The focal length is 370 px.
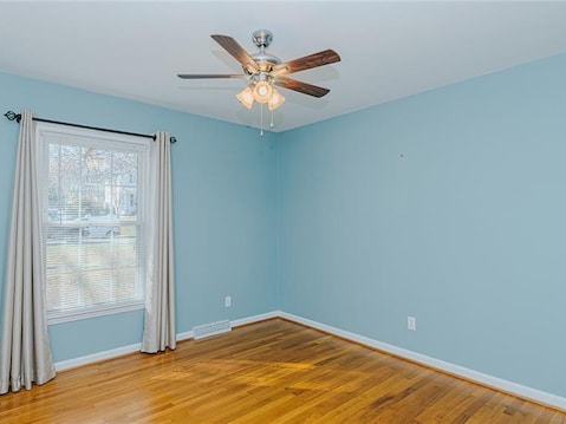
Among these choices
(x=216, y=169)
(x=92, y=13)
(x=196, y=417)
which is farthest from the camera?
(x=216, y=169)

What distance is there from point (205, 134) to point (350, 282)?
7.92 feet

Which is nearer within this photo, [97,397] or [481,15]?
[481,15]

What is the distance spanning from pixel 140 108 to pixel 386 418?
3551 millimetres

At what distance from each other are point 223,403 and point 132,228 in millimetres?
1962

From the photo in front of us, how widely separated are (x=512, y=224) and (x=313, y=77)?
6.56ft

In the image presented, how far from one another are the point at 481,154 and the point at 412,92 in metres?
0.89

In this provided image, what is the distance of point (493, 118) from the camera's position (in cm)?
316

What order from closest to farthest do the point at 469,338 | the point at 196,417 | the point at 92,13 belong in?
the point at 92,13, the point at 196,417, the point at 469,338

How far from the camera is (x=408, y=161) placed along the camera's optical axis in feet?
12.3

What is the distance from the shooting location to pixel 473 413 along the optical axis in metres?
2.71

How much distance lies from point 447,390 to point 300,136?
10.5ft

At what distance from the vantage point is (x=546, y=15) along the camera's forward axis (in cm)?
229

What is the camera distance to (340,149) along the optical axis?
172 inches

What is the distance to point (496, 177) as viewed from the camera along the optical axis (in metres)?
3.14

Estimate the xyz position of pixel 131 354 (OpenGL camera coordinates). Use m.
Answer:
(-1.52, -1.44, -3.66)

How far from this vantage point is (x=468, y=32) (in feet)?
8.08

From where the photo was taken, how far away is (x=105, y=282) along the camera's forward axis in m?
3.58

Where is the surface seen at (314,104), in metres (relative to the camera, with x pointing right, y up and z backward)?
(0.33, 1.13, -3.93)

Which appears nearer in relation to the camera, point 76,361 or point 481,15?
point 481,15

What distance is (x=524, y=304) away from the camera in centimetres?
298

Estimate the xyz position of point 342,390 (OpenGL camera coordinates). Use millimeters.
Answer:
(470, -1435, -3016)
